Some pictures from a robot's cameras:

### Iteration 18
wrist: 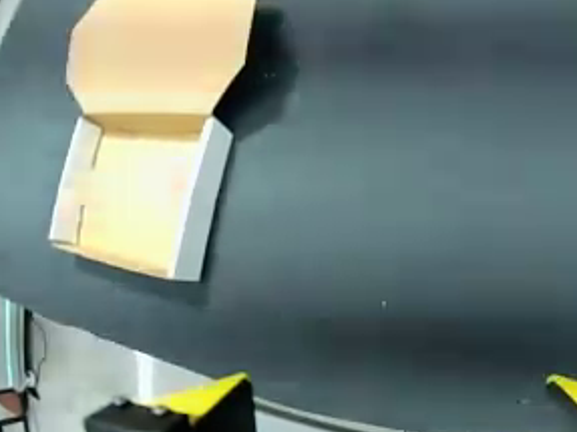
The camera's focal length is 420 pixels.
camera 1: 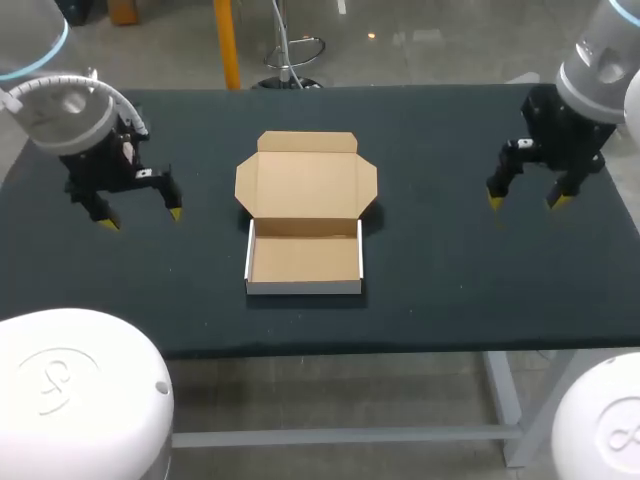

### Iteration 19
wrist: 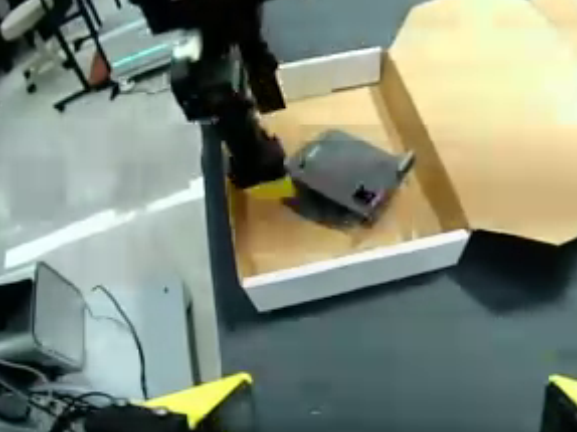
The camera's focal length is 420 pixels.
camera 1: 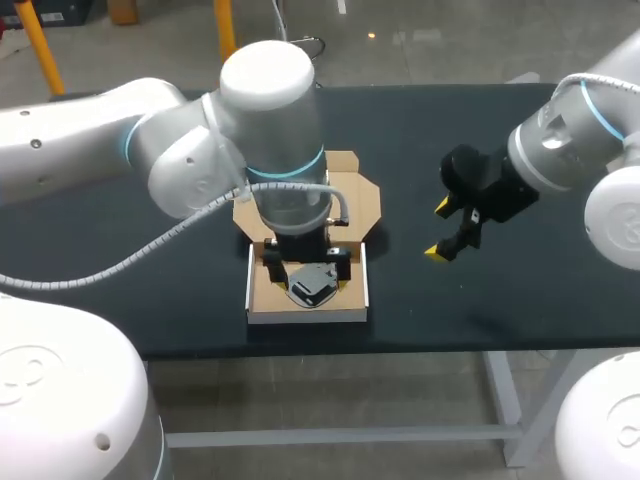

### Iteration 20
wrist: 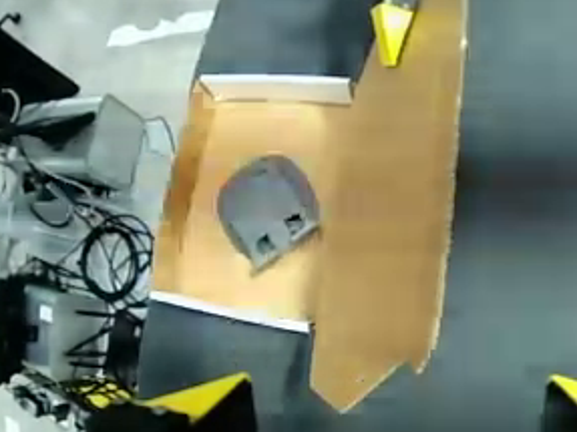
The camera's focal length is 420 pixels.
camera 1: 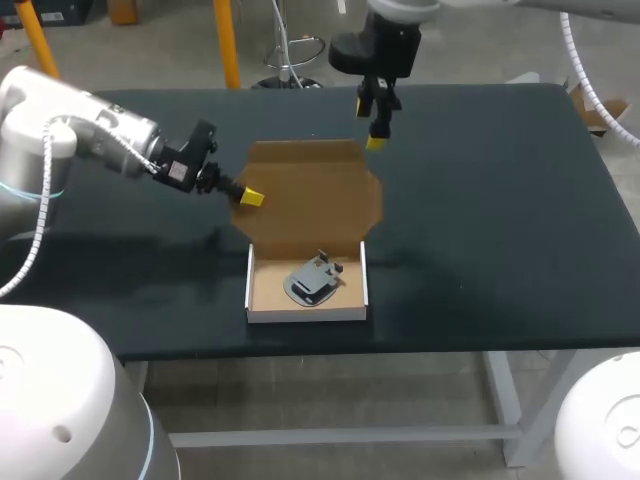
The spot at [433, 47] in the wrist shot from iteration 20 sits 198 mm from the camera.
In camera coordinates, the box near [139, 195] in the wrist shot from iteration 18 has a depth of 434 mm.
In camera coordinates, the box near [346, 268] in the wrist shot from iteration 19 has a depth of 251 mm.
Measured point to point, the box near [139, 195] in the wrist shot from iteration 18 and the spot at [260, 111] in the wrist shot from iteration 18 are 158 mm apart.
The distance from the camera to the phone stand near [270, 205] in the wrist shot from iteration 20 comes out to 348 mm.
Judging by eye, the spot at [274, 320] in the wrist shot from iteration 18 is 358 mm from the camera.
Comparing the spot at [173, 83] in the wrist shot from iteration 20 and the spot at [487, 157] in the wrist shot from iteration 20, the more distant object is the spot at [173, 83] in the wrist shot from iteration 20.
